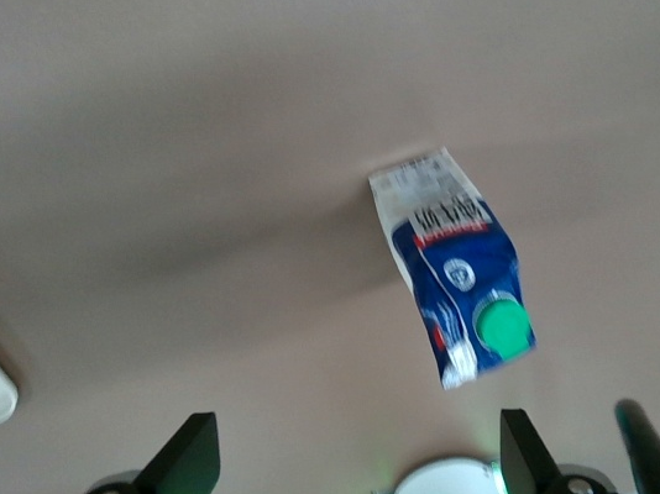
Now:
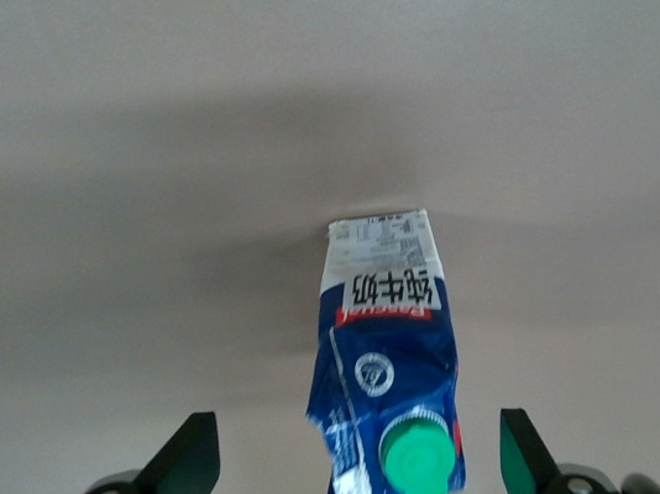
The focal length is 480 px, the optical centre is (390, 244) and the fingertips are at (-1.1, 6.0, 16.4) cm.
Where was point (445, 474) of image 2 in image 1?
[524, 334]
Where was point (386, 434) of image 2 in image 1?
[479, 313]
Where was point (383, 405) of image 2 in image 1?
[472, 293]
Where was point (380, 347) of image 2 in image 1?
[457, 255]
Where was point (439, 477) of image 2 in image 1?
[521, 336]
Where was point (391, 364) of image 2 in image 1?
[468, 265]
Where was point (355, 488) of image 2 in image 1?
[464, 356]
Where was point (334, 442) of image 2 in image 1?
[445, 325]
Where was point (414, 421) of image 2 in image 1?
[495, 301]
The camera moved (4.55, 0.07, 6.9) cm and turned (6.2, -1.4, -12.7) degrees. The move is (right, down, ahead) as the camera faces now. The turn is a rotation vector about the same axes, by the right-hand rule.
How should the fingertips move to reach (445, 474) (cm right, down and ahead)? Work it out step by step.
In image 1: (524, 334)
Lens distortion: small
Corrected for the turn = (524, 334) rotated by (-6.2, 1.4, 12.7) degrees = (511, 419)
Parallax in x = 511 - 445 = 66 px
Pixels from centre = 511 - 390 = 121 px
Depth = (focal length · move right - pixels from centre · move ahead) / parallax = (480 · 4.55 - 121 · 6.9) / 66 = (2184 - 834.9) / 66 = 1349.1 / 66 = 20.4 cm
Right of the camera ≈ 2.3 cm
Down from the camera ≈ 9.9 cm
From the fingertips = (right, down, depth) - fingertips = (2.3, 9.9, 20.4) - (-1.1, 6.0, 16.4) = (3.4, 3.9, 4.0) cm
Would closing now pinch that exact spot? no
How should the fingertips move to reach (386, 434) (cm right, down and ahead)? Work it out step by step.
In image 1: (479, 313)
Lens distortion: small
Corrected for the turn = (479, 313) rotated by (-6.2, 1.4, 12.7) degrees = (470, 387)
Parallax in x = 470 - 386 = 84 px
Pixels from centre = 470 - 390 = 80 px
Depth = (focal length · move right - pixels from centre · move ahead) / parallax = (480 · 4.55 - 80 · 6.9) / 84 = (2184 - 552) / 84 = 1632 / 84 = 19.4 cm
Right of the camera = (x - centre x) · depth / focal length = (386 - 390) · 19.4 / 480 = -0.2 cm
Down from the camera = (y - centre y) · depth / focal length = (434 - 244) · 19.4 / 480 = 7.7 cm
From the fingertips = (right, down, depth) - fingertips = (-0.2, 7.7, 19.4) - (-1.1, 6.0, 16.4) = (0.9, 1.7, 3.0) cm
Would closing now pinch that exact spot? no
